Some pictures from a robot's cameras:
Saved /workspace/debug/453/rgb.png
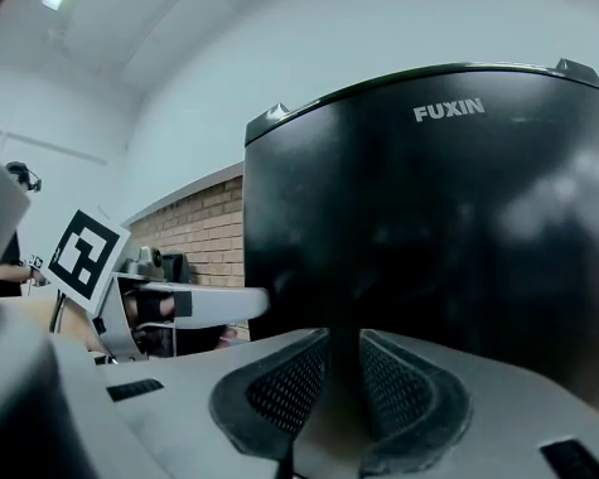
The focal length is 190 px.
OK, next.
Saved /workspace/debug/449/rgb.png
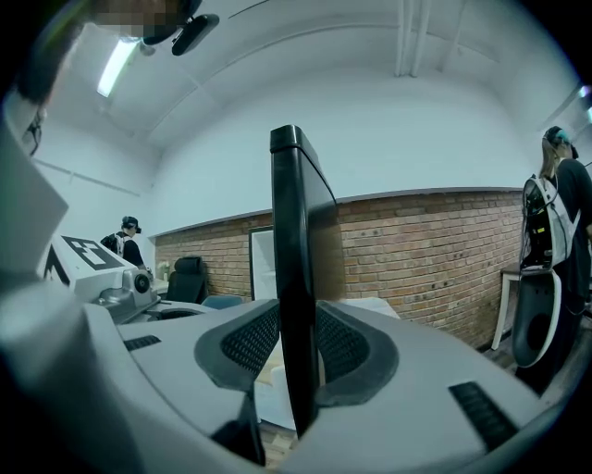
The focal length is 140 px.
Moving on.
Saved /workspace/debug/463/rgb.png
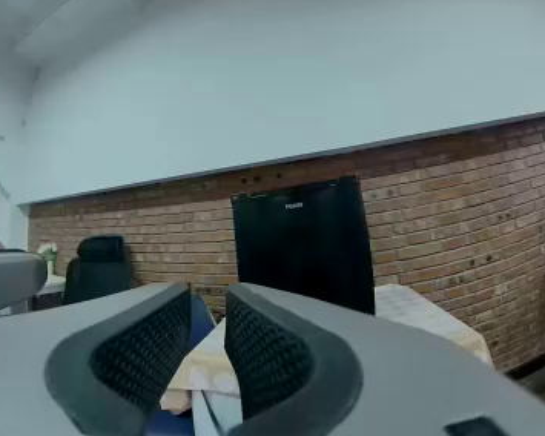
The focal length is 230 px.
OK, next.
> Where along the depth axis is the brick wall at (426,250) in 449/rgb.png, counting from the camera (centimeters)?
Depth: 75.5 cm.
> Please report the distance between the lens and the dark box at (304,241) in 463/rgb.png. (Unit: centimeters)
The depth is 74.6 cm.
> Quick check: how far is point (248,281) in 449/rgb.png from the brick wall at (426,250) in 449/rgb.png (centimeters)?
roughly 138.7 cm
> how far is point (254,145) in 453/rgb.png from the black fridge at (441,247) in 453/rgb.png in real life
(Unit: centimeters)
The distance is about 20.8 cm.
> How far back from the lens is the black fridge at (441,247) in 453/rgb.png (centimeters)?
About 10.6 cm from the camera.
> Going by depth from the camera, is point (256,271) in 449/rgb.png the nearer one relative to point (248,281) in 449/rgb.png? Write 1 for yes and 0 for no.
1
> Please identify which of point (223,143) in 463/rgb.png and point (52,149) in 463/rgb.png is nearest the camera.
Point (223,143) in 463/rgb.png is closer to the camera.
